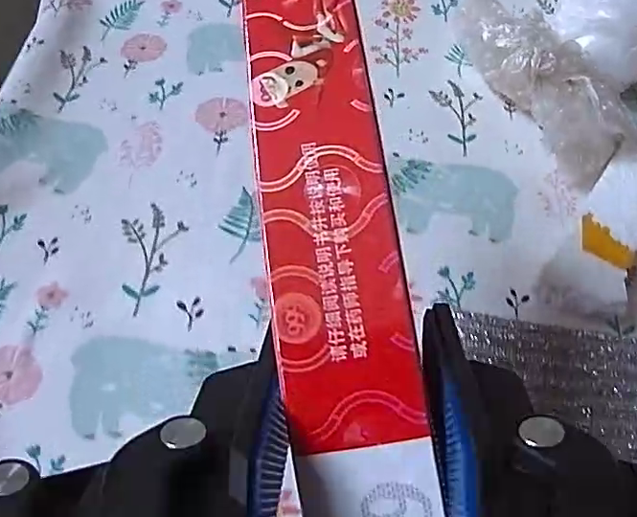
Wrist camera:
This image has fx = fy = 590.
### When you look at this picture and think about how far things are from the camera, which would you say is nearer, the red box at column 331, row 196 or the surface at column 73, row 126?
The red box at column 331, row 196.

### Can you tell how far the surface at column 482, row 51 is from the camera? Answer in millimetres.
241mm.

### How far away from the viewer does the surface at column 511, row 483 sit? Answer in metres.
0.073m.

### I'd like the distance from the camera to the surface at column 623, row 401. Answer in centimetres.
18.1cm.

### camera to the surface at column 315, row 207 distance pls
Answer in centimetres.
10.5cm.

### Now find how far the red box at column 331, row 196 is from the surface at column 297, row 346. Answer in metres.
0.027m.

